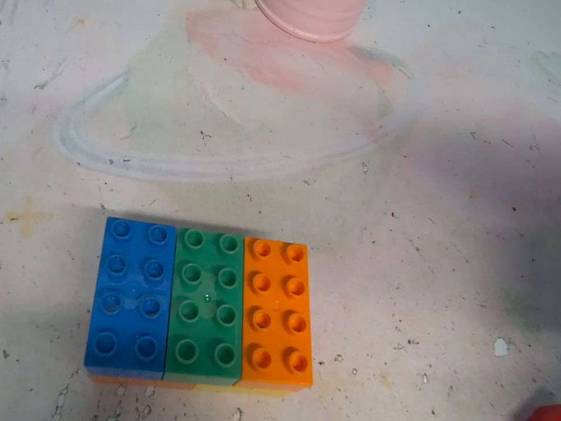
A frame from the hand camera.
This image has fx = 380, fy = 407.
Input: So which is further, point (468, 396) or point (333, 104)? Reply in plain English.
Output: Probably point (333, 104).
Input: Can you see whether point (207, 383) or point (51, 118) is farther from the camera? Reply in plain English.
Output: Point (51, 118) is the more distant one.
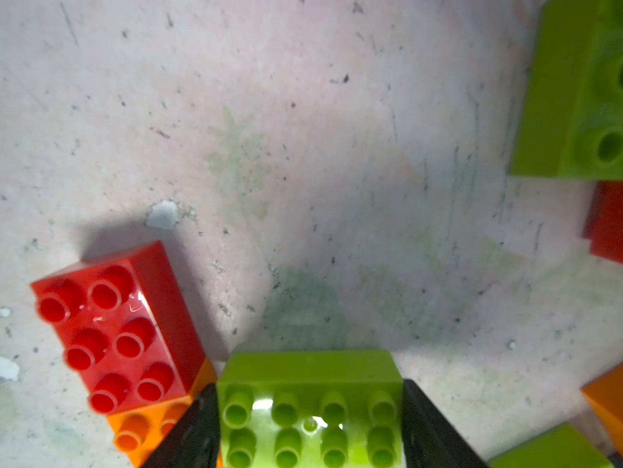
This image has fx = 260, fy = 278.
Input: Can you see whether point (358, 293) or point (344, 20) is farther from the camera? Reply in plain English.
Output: Point (358, 293) is the more distant one.
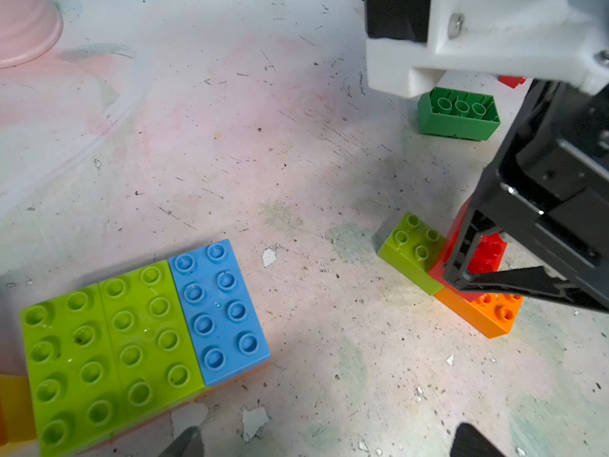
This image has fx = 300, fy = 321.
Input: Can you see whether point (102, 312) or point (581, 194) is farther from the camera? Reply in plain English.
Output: Point (102, 312) is the more distant one.
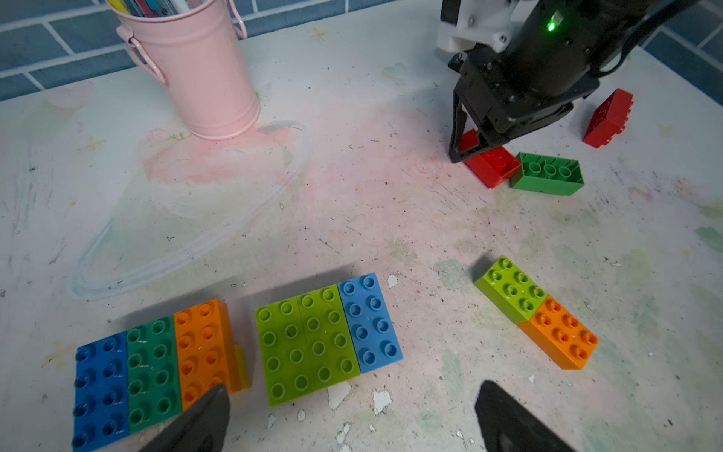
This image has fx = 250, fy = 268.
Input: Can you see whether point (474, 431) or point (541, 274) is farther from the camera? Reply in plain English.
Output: Point (541, 274) is the more distant one.
